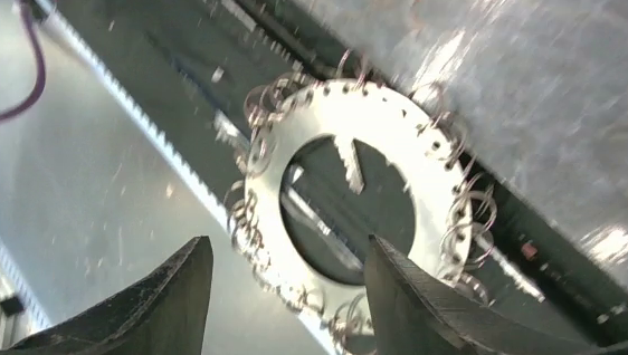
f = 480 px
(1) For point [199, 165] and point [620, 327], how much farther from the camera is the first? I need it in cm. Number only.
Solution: 12.7
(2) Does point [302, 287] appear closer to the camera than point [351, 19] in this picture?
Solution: No.
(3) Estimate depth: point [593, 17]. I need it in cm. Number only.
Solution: 18.6
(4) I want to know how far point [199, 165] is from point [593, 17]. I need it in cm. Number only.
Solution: 24.2
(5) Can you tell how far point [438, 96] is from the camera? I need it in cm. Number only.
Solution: 22.8
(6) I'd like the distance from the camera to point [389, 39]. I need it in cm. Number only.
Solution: 23.7
